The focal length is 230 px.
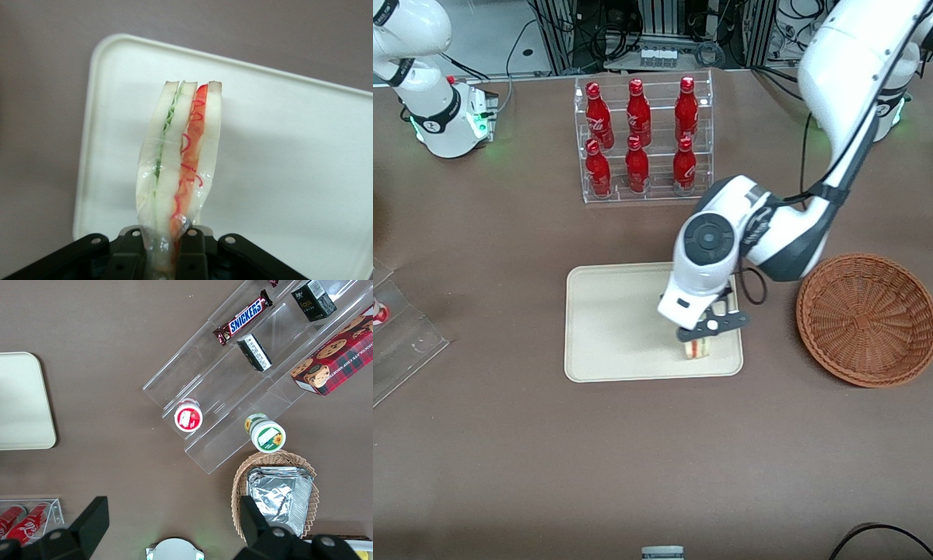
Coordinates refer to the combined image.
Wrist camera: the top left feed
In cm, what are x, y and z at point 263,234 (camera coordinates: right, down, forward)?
(9.6, 11.6, 28.6)

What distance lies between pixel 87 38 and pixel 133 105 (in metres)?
0.083

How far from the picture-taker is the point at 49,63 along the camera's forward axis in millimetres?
240

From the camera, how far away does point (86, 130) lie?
254 mm

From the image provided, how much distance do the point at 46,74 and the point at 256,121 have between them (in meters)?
0.234

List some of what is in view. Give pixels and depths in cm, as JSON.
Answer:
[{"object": "wrapped sandwich", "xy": [181, 169], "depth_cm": 13.6}]

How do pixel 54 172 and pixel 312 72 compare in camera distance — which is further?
pixel 54 172

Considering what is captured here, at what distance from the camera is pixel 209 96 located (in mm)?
172

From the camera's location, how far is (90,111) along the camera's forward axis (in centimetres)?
24.8

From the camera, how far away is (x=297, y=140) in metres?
0.256

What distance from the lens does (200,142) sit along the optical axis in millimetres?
146

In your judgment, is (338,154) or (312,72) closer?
(312,72)

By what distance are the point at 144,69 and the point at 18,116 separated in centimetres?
15.4

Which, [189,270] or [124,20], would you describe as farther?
[124,20]

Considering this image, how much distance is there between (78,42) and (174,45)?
100 millimetres

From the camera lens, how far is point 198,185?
5.16 inches

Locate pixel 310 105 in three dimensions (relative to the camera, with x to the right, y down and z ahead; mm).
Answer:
(134, -41, 247)

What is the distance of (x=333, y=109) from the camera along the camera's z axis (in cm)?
24.8
